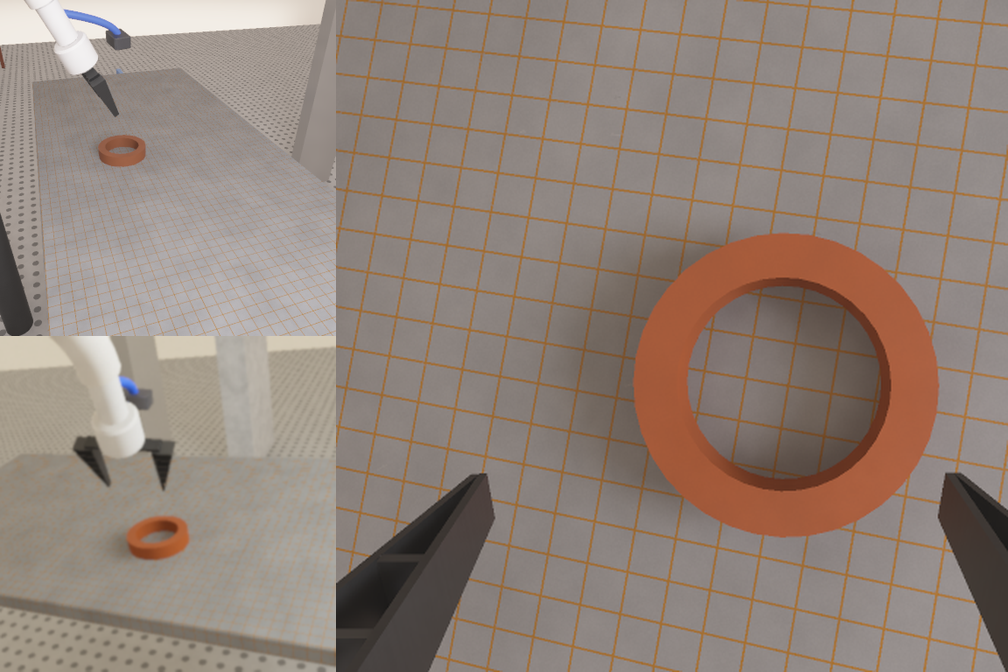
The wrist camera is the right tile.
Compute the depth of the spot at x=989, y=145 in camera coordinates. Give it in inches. 9.1
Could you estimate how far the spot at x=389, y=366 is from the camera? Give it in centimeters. 27.3
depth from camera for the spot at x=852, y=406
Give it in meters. 0.235
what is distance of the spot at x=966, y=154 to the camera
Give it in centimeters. 23.2
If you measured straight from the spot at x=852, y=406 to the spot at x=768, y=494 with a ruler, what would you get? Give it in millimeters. 50
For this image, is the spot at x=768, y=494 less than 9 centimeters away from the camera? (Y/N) N
